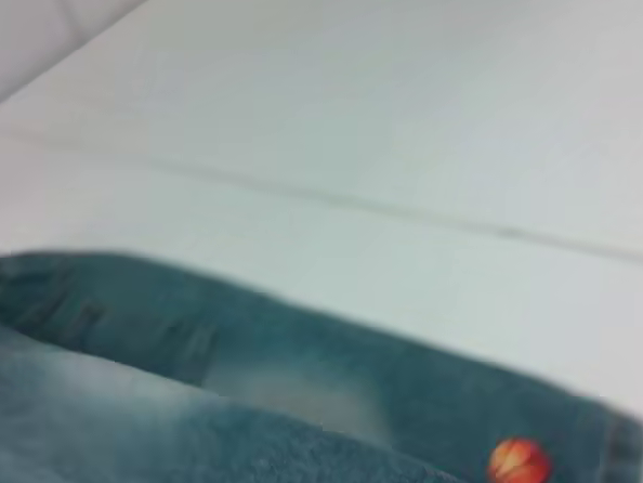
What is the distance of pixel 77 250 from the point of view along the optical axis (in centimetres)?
54.7

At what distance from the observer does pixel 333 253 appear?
46.1 cm

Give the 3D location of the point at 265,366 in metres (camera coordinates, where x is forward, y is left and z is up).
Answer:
(0.396, 0.034, -0.075)

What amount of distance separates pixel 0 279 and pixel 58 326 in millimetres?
90

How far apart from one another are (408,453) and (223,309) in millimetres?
170

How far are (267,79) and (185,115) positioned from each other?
0.094 m

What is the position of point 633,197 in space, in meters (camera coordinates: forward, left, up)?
(0.424, -0.201, 0.028)

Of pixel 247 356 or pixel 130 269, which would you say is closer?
pixel 247 356

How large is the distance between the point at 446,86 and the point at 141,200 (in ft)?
0.952

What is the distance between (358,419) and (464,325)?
0.280 ft

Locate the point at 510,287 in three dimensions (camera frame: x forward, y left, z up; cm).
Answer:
(39.5, -11.4, -2.8)

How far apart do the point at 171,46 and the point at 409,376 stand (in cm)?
62.2

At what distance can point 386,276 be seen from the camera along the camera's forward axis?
0.430 metres

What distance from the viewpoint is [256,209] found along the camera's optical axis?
0.527 metres

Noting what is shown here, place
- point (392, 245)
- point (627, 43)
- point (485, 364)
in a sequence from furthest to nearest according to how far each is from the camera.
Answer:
point (627, 43)
point (392, 245)
point (485, 364)

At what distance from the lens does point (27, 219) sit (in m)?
0.612

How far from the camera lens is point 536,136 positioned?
0.498m

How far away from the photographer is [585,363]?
0.344 metres

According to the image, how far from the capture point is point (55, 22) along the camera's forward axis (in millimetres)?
857

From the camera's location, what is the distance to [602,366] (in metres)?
0.340

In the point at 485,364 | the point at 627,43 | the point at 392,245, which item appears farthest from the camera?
the point at 627,43

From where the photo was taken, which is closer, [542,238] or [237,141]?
[542,238]

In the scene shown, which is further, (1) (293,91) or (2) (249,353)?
(1) (293,91)
